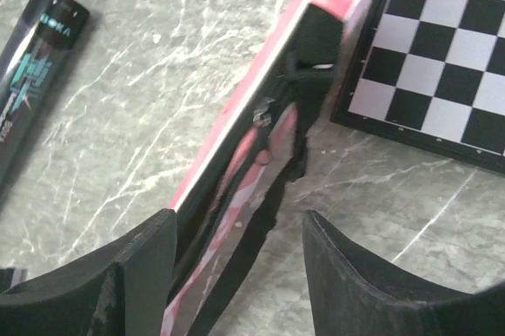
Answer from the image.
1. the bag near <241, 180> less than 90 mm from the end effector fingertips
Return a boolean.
True
